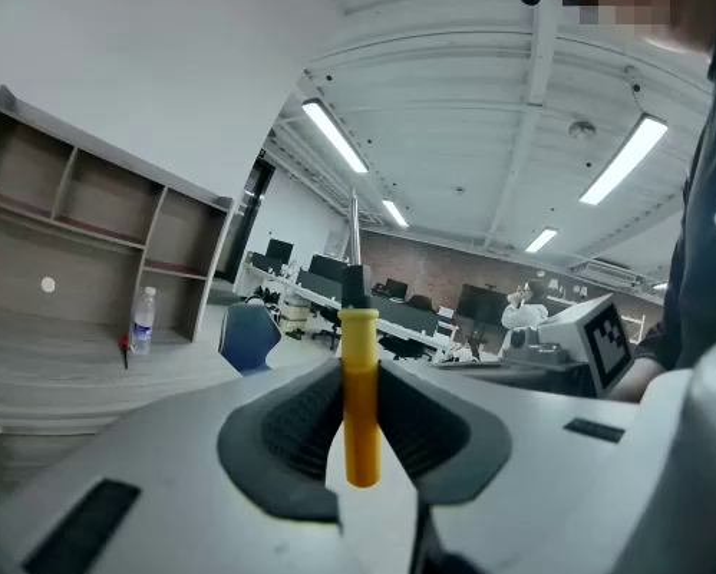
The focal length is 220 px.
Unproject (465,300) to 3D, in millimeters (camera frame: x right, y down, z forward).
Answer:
(2280, 328, 4335)

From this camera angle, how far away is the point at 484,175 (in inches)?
89.84

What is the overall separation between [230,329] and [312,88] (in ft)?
7.464

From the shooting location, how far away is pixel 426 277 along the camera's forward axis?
15.392 feet

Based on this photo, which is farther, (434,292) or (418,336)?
(434,292)

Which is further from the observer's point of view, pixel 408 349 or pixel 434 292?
pixel 434 292

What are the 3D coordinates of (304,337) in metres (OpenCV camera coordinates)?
(-0.833, 0.814, 3.361)

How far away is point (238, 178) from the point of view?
31.88 inches

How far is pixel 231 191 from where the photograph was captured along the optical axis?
2.637ft

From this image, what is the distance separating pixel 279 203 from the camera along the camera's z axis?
3.873 metres

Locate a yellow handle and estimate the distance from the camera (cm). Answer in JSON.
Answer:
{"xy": [360, 340], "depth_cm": 11.2}

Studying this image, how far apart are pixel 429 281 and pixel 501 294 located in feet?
5.106

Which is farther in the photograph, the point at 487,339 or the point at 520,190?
the point at 487,339

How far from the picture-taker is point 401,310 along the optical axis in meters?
2.477

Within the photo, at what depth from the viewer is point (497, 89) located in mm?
1082

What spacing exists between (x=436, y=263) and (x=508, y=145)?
312.9 cm

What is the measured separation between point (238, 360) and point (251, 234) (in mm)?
3107

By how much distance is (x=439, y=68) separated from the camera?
1087 millimetres
